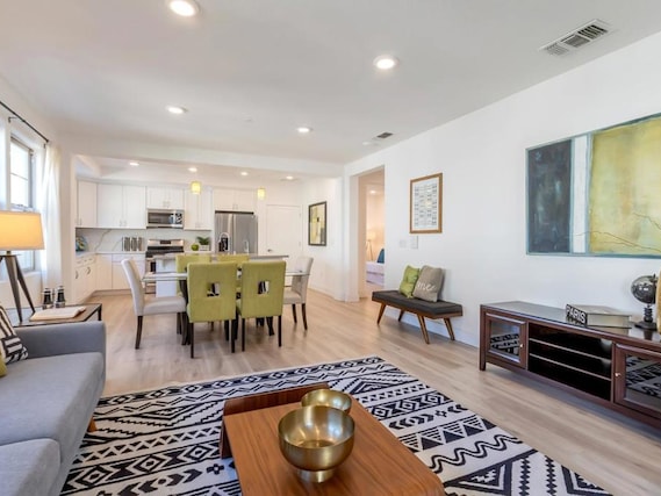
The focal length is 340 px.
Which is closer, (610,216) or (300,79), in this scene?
(610,216)

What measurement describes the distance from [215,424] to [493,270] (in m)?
2.87

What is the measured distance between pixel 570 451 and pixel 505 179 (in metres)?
2.41

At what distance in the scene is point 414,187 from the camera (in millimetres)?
4653

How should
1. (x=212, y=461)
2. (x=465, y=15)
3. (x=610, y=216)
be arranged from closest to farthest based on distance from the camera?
(x=212, y=461), (x=465, y=15), (x=610, y=216)

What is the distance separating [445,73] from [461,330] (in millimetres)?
2674

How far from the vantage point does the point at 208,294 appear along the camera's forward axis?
3.55 metres

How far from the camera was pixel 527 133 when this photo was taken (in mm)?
3147

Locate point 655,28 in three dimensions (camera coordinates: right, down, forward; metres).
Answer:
(2.16, -1.46, 2.20)

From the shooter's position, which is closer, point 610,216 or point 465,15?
point 465,15

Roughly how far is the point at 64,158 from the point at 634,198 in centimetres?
635

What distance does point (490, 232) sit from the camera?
3.52 metres

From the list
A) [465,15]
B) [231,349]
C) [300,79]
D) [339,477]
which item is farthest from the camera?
[231,349]

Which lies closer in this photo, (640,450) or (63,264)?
(640,450)

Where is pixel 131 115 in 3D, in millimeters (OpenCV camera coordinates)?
(-2226, -1490, 3956)

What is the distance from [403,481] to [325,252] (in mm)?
6263

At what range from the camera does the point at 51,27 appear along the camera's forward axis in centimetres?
235

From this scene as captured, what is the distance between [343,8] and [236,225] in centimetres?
639

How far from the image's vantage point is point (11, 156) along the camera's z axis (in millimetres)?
3777

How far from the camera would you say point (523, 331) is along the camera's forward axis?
265 centimetres

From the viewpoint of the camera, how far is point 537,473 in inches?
65.0

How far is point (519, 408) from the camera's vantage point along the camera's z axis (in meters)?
2.32

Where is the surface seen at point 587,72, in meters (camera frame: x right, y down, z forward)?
(2.05, -1.40, 2.66)
